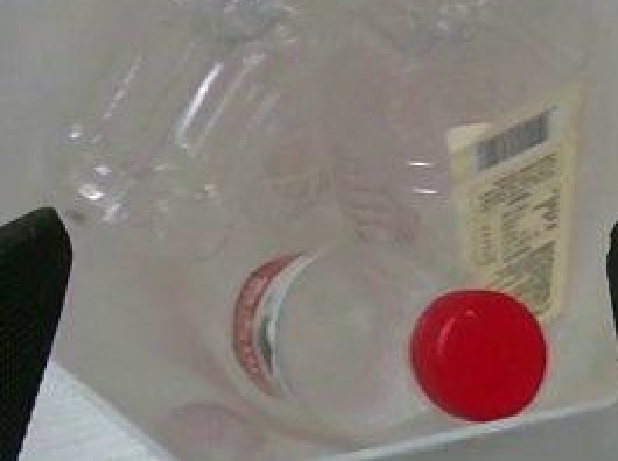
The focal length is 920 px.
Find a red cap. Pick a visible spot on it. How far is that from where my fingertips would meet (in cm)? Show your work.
Where the fingertips would meet: pixel (335, 232), depth ≈ 14.9 cm
Red cap: pixel (479, 355), depth ≈ 21.6 cm
Ahead = object depth - fingertip depth = 21.6 - 14.9 = 6.7 cm
Right of the fingertips ≈ 3.1 cm
Down from the fingertips ≈ 3.7 cm
Distance = sqrt(ahead^2 + right^2 + down^2) = sqrt(6.7^2 + 3.1^2 + 3.7^2) = 8.3 cm
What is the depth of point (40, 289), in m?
0.139
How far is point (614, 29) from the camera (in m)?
0.301
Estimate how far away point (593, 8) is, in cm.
30.9
